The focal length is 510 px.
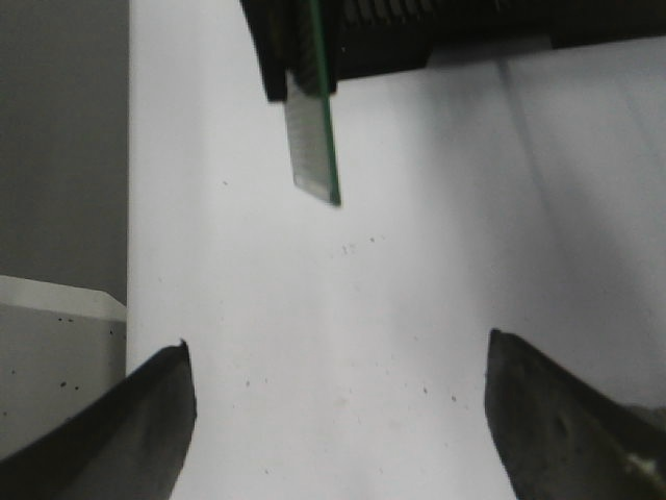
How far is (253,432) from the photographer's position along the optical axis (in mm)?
255

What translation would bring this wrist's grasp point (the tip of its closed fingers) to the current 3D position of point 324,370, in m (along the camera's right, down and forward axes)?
(-0.006, 0.036, 0.149)

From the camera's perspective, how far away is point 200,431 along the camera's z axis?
256mm

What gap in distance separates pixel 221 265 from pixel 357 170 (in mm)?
99

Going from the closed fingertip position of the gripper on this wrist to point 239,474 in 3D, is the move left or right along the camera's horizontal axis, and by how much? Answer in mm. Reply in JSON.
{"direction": "left", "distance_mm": 46}

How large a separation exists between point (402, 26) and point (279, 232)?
0.148 m

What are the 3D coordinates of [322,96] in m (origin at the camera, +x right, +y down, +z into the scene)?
(-0.002, -0.032, 0.117)

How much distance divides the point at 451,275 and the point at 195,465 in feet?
0.535

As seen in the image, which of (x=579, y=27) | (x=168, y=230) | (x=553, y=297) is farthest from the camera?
(x=579, y=27)

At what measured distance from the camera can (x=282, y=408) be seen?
0.259 meters

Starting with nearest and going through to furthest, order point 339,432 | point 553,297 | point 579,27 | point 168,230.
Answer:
1. point 339,432
2. point 553,297
3. point 168,230
4. point 579,27

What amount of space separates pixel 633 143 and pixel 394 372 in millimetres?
202

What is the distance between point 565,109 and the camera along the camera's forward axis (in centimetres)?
32.4

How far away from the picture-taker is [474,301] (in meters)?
0.277

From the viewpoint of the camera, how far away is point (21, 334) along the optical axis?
1.892ft

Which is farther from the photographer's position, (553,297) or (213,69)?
(213,69)

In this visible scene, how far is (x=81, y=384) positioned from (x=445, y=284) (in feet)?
1.773

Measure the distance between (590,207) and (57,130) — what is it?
1.375m

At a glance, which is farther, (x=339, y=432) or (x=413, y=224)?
(x=413, y=224)

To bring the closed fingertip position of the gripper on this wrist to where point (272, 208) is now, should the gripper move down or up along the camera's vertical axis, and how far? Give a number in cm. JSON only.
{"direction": "up", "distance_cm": 4.9}

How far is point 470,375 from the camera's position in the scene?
26.2 centimetres

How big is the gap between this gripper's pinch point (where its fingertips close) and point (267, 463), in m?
0.157

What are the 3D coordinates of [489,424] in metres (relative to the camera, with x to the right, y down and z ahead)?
(0.036, 0.042, 0.116)

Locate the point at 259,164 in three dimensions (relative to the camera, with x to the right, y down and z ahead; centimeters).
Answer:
(-4.4, -4.6, 31.7)

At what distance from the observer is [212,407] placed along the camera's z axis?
26.0cm

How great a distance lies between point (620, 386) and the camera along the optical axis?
257 mm

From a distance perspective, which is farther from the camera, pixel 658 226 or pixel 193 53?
pixel 193 53
